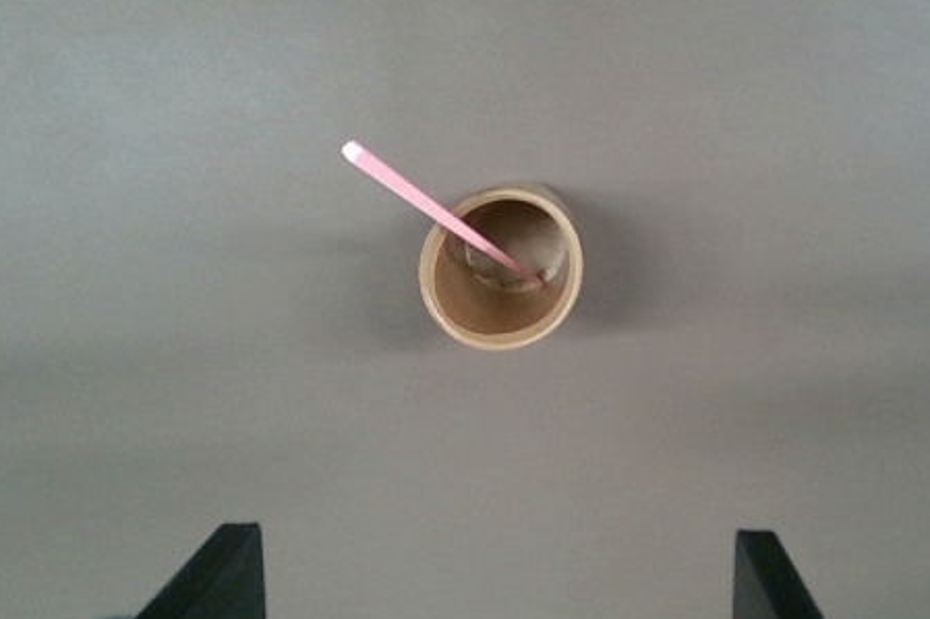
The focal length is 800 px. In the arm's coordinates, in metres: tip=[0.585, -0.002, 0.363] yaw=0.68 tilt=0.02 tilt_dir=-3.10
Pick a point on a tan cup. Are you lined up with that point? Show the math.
Tan cup: at (496, 311)
Going straight down, the gripper lands at: (541, 323)
Gap right in the picture ≈ -0.027 m
Gap up in the picture ≈ -0.004 m
Picture right, in the arm's axes = (cos(yaw), sin(yaw)) = (cos(0.68), sin(0.68)) = (0.778, 0.629)
Picture up, in the arm's axes = (-sin(yaw), cos(yaw)) = (-0.629, 0.778)
Move = gap right × picture right + gap up × picture up = -0.027 × (0.778, 0.629) + (-0.004) × (-0.629, 0.778) = (-0.018, -0.020) m
Goal = tip + move = (0.585, -0.002) + (-0.018, -0.020) = (0.567, -0.022) m
Length of the move = √((-0.018)² + (-0.020)²) = 0.027 m
Lined up (within 0.02 m)? 0.027 ≥ 0.02, so no
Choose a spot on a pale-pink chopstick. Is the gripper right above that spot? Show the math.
Pale-pink chopstick: at (454, 220)
Going straight down, the gripper lands at: (541, 323)
Gap right in the picture ≈ -0.040 m
Gap up in the picture ≈ 0.053 m
Picture right, in the arm's axes = (cos(yaw), sin(yaw)) = (cos(0.68), sin(0.68)) = (0.778, 0.629)
Picture up, in the arm's axes = (-sin(yaw), cos(yaw)) = (-0.629, 0.778)
Move = gap right × picture right + gap up × picture up = -0.040 × (0.778, 0.629) + 0.053 × (-0.629, 0.778) = (-0.064, 0.016) m
Goal = tip + move = (0.585, -0.002) + (-0.064, 0.016) = (0.521, 0.014) m
Length of the move = √((-0.064)² + 0.016²) = 0.066 m
Lined up (within 0.02 m)? 0.066 ≥ 0.02, so no
